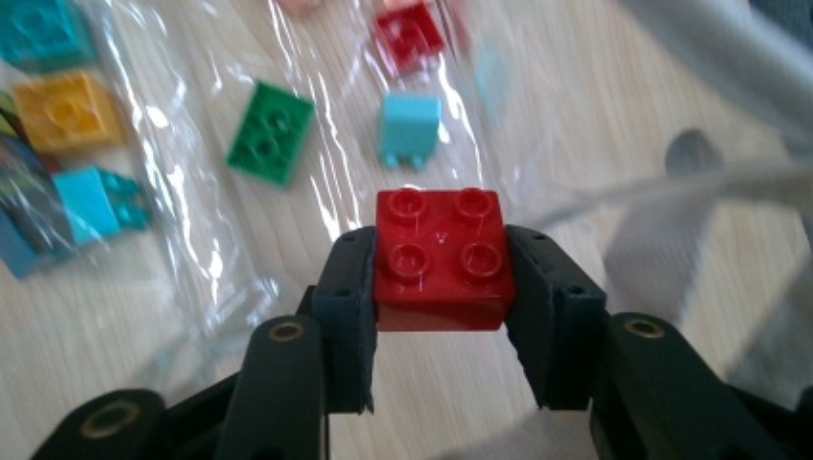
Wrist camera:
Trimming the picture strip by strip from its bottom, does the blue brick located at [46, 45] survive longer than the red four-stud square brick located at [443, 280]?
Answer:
Yes
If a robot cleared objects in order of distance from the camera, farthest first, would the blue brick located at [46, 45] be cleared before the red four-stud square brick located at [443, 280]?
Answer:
Yes
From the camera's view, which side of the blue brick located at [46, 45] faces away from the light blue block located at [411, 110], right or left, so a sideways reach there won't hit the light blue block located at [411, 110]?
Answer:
Left
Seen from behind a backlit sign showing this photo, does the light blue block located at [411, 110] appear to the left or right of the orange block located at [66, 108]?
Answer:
Left
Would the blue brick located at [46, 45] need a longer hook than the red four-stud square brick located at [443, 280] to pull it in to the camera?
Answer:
Yes
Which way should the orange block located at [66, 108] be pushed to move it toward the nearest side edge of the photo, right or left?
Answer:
Left
